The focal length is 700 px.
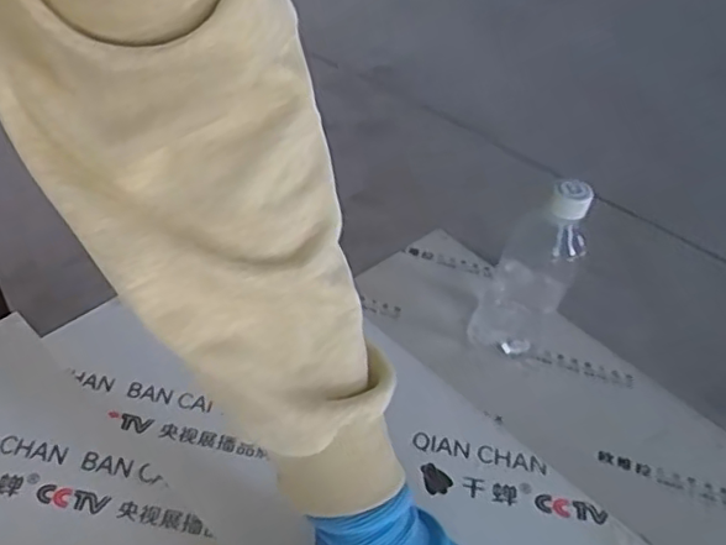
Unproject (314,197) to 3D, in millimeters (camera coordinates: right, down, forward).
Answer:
(-23, -33, 318)

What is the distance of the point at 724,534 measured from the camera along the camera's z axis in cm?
59.2

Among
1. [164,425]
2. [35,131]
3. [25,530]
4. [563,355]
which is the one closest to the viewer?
[35,131]

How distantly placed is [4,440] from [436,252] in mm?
479

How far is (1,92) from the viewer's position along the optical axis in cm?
28.4

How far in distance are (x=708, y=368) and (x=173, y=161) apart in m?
1.477

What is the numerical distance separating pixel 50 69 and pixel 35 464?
0.275 meters

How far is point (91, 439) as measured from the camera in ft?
1.489

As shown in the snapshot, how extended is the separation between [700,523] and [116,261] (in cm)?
52.6

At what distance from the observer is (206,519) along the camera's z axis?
0.424 meters

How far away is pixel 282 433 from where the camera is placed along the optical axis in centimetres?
30.6

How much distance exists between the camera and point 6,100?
28.5cm

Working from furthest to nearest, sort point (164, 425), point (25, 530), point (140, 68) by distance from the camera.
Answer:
point (164, 425)
point (25, 530)
point (140, 68)

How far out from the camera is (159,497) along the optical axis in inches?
16.81

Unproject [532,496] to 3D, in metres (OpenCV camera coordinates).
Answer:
(0.114, 0.155, 0.495)

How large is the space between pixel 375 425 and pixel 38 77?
0.216 metres

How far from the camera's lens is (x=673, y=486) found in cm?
61.3

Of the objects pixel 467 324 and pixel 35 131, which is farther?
pixel 467 324

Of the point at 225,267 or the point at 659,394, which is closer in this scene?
the point at 225,267

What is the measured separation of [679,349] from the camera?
1.562 m

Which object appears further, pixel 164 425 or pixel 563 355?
pixel 563 355

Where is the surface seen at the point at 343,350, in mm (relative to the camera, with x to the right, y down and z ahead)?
(-10, 38, 333)

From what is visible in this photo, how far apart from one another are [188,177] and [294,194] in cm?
4.7
